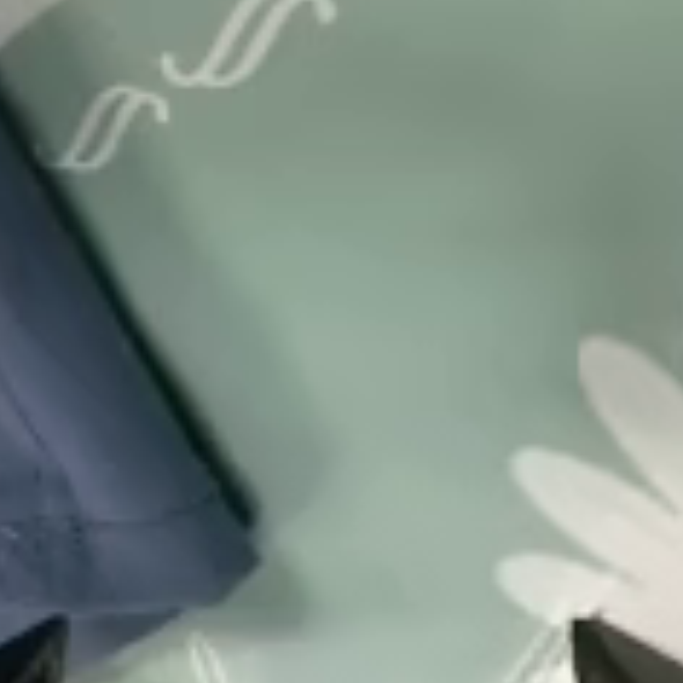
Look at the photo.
**Question:** In terms of depth, which comes first from the camera: the point at (83, 188) or the point at (575, 66)? Use a full sentence.
**Answer:** Out of the point at (83, 188) and the point at (575, 66), closest to the camera is the point at (575, 66).

**Question:** Seen from the camera, which is farther off, the point at (211, 60) or the point at (321, 570)? Use a full sentence.
**Answer:** Of the point at (211, 60) and the point at (321, 570), the one farther from the camera is the point at (321, 570).

**Question:** How much more remote from the camera is the point at (303, 408) than the point at (680, 14)? Use a full sentence.
**Answer:** The difference in camera distance, the point at (303, 408) minus the point at (680, 14), is 6 cm.

**Question:** Need depth of the point at (564, 280) from the camera. Use a full sentence.
**Answer:** From where the picture was taken, the point at (564, 280) is about 19 cm away.

**Question:** Could you work out the distance between the point at (83, 188) and the point at (575, 66)? Use a full sentence.
**Answer:** Measured point to point, the point at (83, 188) and the point at (575, 66) are 10 cm apart.

**Question:** how far away is the point at (303, 408) from the point at (564, 280)
Use a full sentence.
**Answer:** Going straight from the point at (564, 280) to the point at (303, 408) covers 6 cm.

